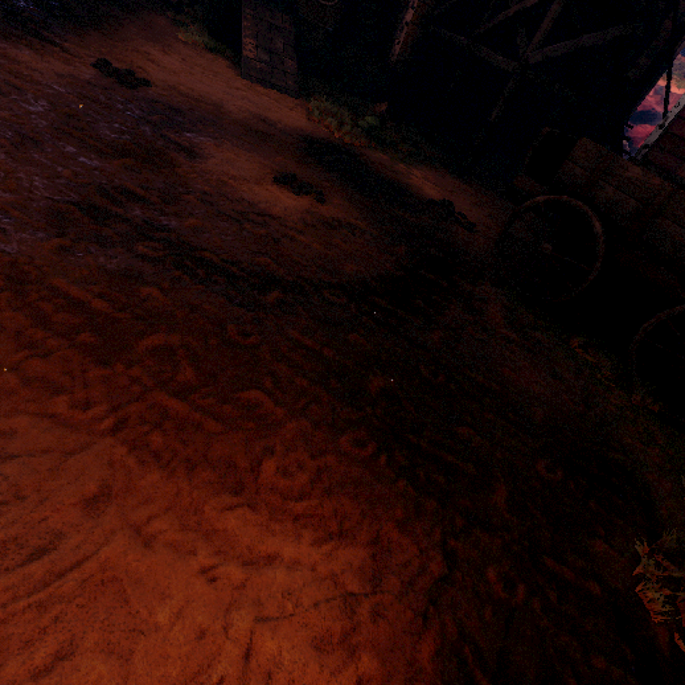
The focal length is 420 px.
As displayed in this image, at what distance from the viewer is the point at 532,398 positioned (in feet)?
11.2

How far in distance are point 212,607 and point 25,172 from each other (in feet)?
10.6

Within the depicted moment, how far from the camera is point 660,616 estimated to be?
7.57 ft

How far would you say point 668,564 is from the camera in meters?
2.60

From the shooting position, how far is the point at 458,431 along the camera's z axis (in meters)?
2.79

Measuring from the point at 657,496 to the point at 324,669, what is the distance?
2772 millimetres

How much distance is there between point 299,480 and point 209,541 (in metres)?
0.49

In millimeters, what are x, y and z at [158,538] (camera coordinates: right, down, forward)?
(-724, 765, 1705)

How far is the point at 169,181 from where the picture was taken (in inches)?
148

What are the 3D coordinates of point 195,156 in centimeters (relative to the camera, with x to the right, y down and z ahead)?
(-153, -194, 432)

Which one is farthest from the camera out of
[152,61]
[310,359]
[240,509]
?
[152,61]

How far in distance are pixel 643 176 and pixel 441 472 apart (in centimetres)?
348

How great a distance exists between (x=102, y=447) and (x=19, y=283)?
118cm

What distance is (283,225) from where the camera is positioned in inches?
156

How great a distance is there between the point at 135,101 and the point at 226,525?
5020 mm

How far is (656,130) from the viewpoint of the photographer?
614cm

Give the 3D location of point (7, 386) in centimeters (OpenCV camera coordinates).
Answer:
(-149, 19, 190)

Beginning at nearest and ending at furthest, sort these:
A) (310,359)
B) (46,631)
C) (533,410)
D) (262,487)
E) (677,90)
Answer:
1. (46,631)
2. (262,487)
3. (310,359)
4. (533,410)
5. (677,90)

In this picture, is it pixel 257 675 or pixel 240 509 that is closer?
pixel 257 675

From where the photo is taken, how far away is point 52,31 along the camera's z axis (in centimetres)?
546

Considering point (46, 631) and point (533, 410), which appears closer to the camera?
point (46, 631)

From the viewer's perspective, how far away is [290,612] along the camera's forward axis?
1.70m

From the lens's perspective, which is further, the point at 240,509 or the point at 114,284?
the point at 114,284
